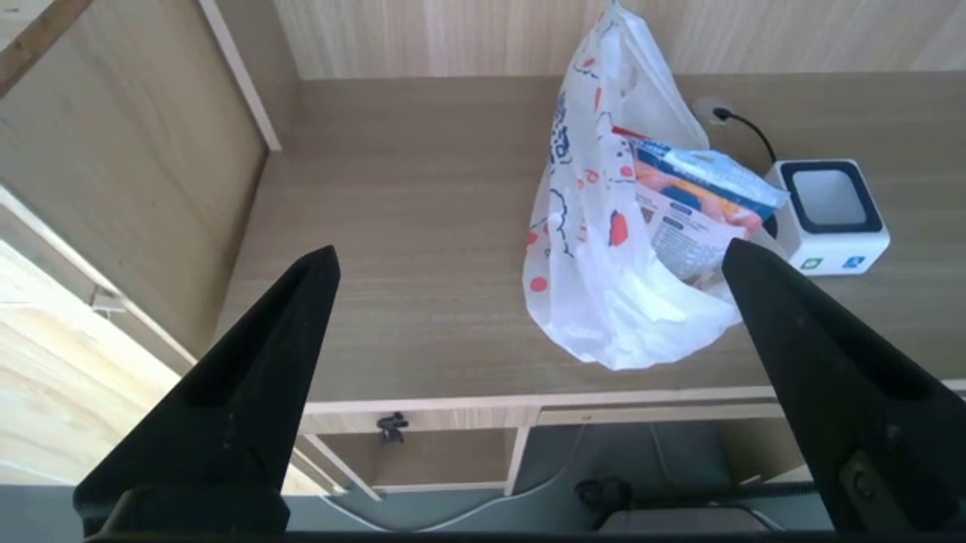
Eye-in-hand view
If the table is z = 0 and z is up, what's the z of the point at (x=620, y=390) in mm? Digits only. 0
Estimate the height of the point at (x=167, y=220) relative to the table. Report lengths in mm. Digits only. 85
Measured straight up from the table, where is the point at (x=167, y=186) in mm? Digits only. 103
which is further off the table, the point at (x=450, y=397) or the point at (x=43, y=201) point at (x=43, y=201)
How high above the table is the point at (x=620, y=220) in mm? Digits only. 127
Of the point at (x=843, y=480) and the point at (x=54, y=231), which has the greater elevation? point at (x=843, y=480)
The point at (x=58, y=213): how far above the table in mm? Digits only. 175
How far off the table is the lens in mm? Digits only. 437
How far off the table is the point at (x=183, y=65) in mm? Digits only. 154
